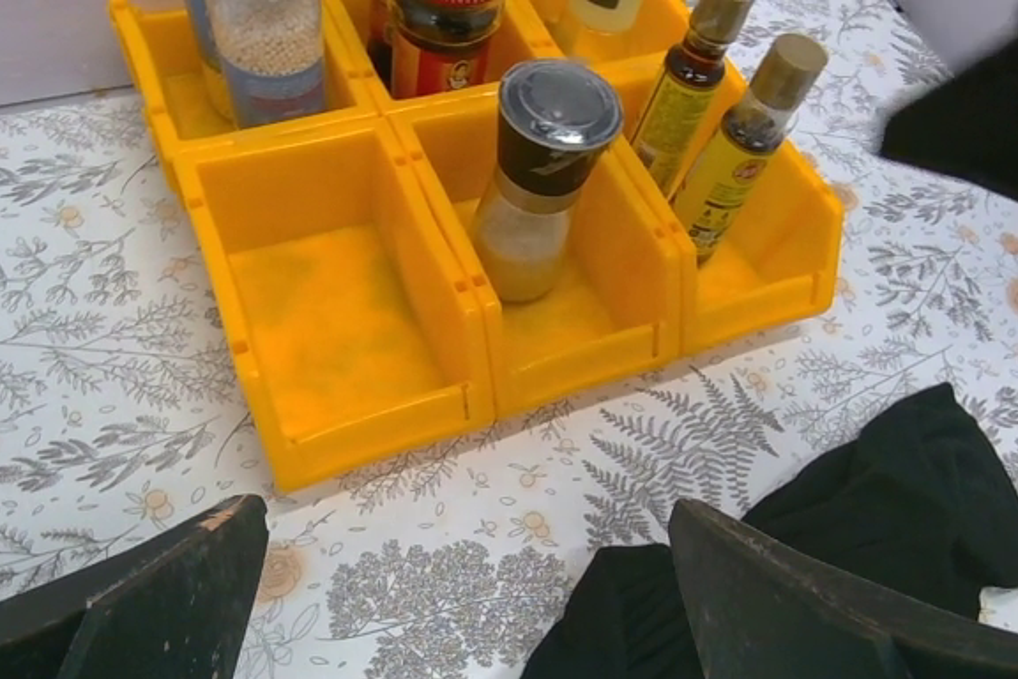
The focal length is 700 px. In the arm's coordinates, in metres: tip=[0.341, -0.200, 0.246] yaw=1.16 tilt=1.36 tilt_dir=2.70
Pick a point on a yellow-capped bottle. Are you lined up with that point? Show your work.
Yellow-capped bottle: at (718, 186)
Going straight down, the gripper lands at: (397, 672)
Error right in the picture ~ 0.167 m
Error up in the picture ~ 0.267 m
Picture right, in the arm's axes = (cos(yaw), sin(yaw)) = (cos(1.16), sin(1.16)) = (0.399, 0.917)
Picture up, in the arm's axes = (-sin(yaw), cos(yaw)) = (-0.917, 0.399)
Move = error right * picture right + error up * picture up = 0.167 * (0.399, 0.917) + 0.267 * (-0.917, 0.399) = (-0.178, 0.260) m
New position = tip + move = (0.341, -0.200) + (-0.178, 0.260) = (0.163, 0.060) m
Length of the move = sqrt((-0.178)**2 + 0.260**2) = 0.315 m
Lined up (within 0.02 m)? 0.315 >= 0.02, so no
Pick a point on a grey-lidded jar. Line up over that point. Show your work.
Grey-lidded jar: at (561, 114)
Going straight down, the gripper lands at: (397, 672)
Error right in the picture ~ 0.055 m
Error up in the picture ~ 0.235 m
Picture right, in the arm's axes = (cos(yaw), sin(yaw)) = (cos(1.16), sin(1.16)) = (0.399, 0.917)
Picture up, in the arm's axes = (-sin(yaw), cos(yaw)) = (-0.917, 0.399)
Move = error right * picture right + error up * picture up = 0.055 * (0.399, 0.917) + 0.235 * (-0.917, 0.399) = (-0.194, 0.144) m
New position = tip + move = (0.341, -0.200) + (-0.194, 0.144) = (0.147, -0.056) m
Length of the move = sqrt((-0.194)**2 + 0.144**2) = 0.242 m
Lined up to begin with (within 0.02 m)? 0.242 >= 0.02, so no
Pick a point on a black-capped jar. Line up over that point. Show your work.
Black-capped jar: at (442, 36)
Going straight down, the gripper lands at: (397, 672)
Error right in the picture ~ -0.003 m
Error up in the picture ~ 0.320 m
Picture right, in the arm's axes = (cos(yaw), sin(yaw)) = (cos(1.16), sin(1.16)) = (0.399, 0.917)
Picture up, in the arm's axes = (-sin(yaw), cos(yaw)) = (-0.917, 0.399)
Move = error right * picture right + error up * picture up = -0.003 * (0.399, 0.917) + 0.320 * (-0.917, 0.399) = (-0.295, 0.125) m
New position = tip + move = (0.341, -0.200) + (-0.295, 0.125) = (0.046, -0.075) m
Length of the move = sqrt((-0.295)**2 + 0.125**2) = 0.320 m
Lined up to begin with (within 0.02 m)? 0.320 >= 0.02, so no
